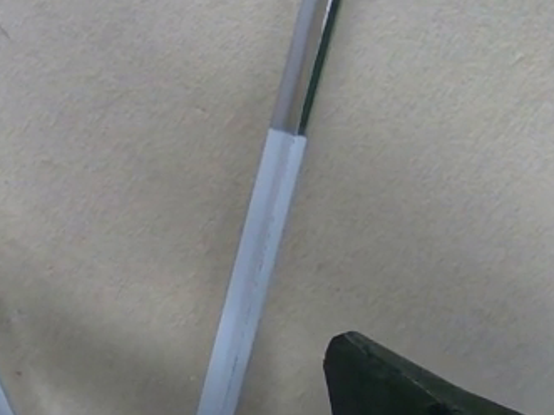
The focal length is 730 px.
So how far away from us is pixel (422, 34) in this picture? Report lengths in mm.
180 millimeters from the camera.
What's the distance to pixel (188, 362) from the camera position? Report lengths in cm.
Its depth is about 17.8 centimeters.
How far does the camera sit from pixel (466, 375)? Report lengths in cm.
It's about 19.4 centimeters away.
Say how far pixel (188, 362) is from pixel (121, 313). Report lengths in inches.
About 0.8 inches, straight-line.
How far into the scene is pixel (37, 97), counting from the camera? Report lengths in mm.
Its depth is about 162 millimeters.
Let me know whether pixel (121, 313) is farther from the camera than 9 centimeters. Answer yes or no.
Yes
